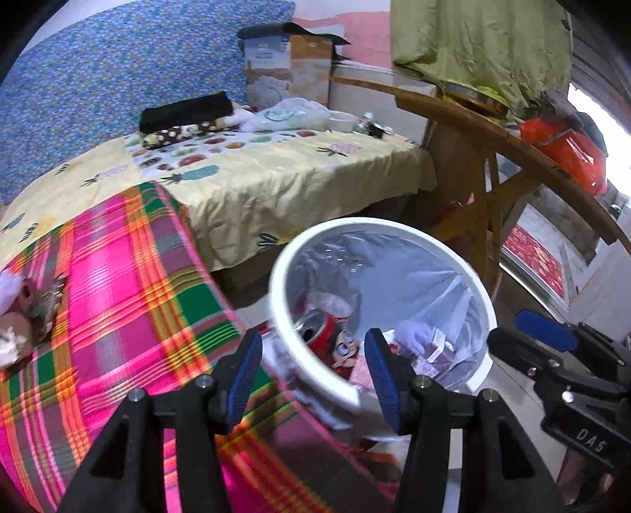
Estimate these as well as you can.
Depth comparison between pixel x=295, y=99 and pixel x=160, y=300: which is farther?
Pixel x=295, y=99.
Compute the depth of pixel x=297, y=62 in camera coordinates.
80.5 cm.
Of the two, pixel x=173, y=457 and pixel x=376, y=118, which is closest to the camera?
Pixel x=173, y=457.
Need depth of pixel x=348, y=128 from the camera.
98.2 cm.
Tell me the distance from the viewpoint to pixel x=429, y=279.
29.0 cm.
